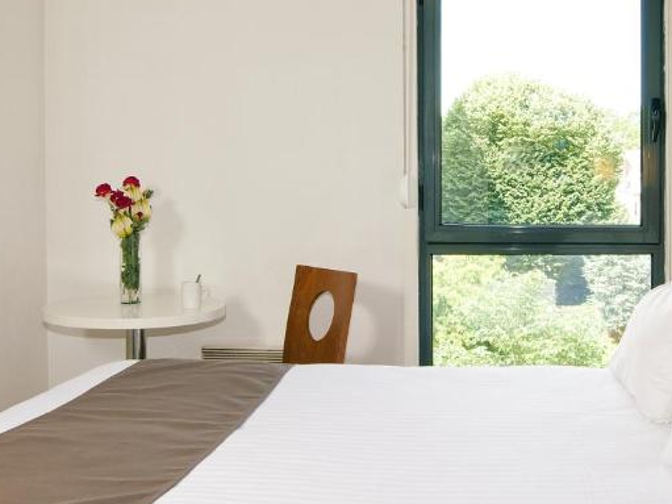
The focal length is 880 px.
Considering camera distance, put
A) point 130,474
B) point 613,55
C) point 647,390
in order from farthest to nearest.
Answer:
point 613,55 > point 647,390 > point 130,474

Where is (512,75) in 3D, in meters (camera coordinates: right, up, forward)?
(0.77, 0.76, 3.77)

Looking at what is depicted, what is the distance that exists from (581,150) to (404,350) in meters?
1.16

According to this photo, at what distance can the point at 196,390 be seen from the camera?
2.36 m

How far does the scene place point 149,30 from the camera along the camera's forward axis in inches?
157

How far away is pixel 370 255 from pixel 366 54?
877mm

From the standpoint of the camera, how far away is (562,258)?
12.3 ft

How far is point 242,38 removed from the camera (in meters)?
3.92

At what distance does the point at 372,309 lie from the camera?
3.88 metres

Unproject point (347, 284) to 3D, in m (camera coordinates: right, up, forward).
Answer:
(0.05, -0.12, 3.37)

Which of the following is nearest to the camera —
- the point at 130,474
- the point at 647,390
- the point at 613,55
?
the point at 130,474

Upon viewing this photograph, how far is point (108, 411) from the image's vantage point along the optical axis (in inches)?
84.5

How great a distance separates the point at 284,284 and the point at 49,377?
120cm

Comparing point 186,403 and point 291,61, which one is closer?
point 186,403

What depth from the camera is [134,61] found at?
4.01m

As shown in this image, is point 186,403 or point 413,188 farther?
point 413,188

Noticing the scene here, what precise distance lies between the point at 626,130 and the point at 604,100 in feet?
0.53

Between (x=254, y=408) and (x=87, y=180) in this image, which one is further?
(x=87, y=180)

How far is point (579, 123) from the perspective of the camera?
12.2 ft

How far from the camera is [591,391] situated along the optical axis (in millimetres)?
2323

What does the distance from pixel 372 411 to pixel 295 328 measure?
1.22 metres

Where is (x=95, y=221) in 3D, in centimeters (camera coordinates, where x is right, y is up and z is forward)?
(-110, 14, 410)

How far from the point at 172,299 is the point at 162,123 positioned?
812mm
